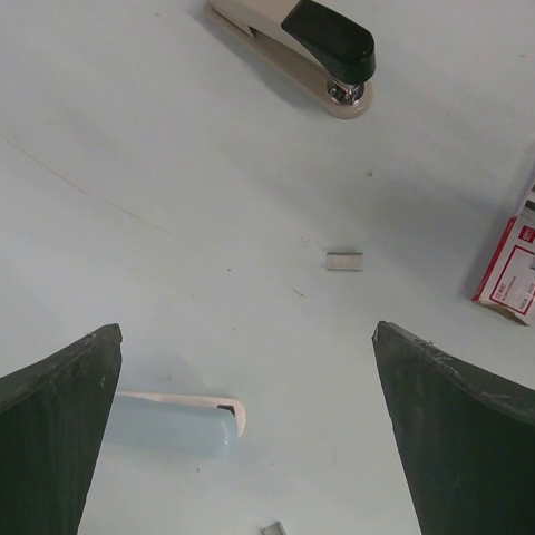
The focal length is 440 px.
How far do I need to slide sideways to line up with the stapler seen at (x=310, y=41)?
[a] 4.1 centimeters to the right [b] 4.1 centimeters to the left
[a] 4.1 centimeters to the right
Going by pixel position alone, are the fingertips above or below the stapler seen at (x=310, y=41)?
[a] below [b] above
[a] below
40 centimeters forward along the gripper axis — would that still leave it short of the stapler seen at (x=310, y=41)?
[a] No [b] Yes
[a] No
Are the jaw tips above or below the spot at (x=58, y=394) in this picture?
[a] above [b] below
[a] above
